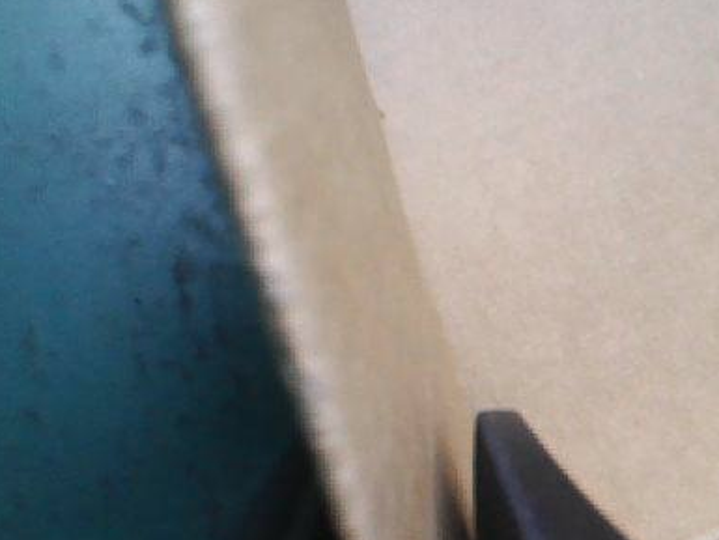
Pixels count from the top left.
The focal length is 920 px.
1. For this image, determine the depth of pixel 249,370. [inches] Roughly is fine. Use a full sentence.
From the viewpoint of this photo, pixel 249,370 is 8 in away.
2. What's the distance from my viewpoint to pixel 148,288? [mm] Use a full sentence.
The camera is separated from pixel 148,288 by 194 mm.
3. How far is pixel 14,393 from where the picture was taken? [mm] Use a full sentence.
Pixel 14,393 is at a depth of 192 mm.
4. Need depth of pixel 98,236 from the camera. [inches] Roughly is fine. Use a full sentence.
From the lens, pixel 98,236 is about 8 in away.
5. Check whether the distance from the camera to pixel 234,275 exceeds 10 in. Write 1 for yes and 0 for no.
0
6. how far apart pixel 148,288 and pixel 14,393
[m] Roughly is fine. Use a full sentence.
The distance separating pixel 148,288 and pixel 14,393 is roughly 0.03 m.
